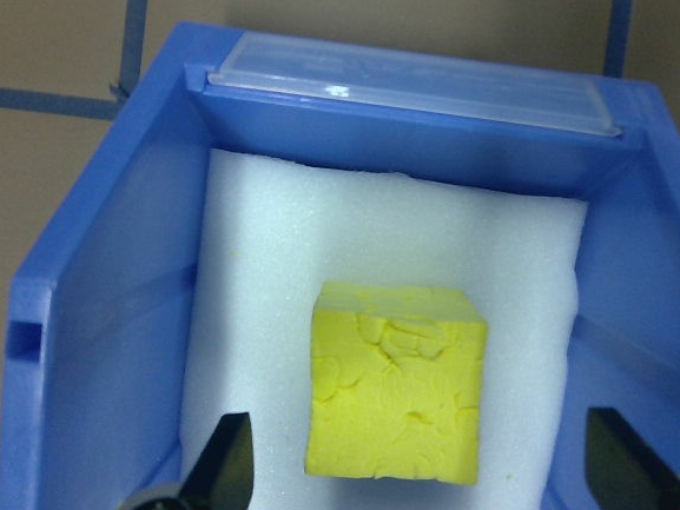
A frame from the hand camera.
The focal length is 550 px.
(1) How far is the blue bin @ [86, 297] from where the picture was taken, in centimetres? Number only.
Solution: 15.5
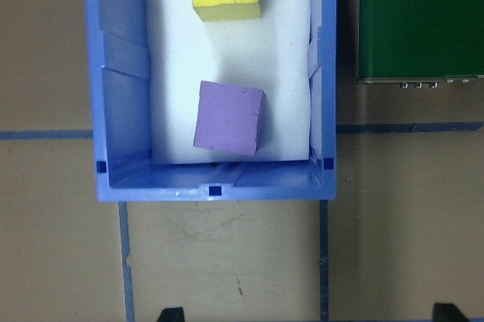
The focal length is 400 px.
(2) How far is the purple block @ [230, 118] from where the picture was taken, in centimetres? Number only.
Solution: 37.9
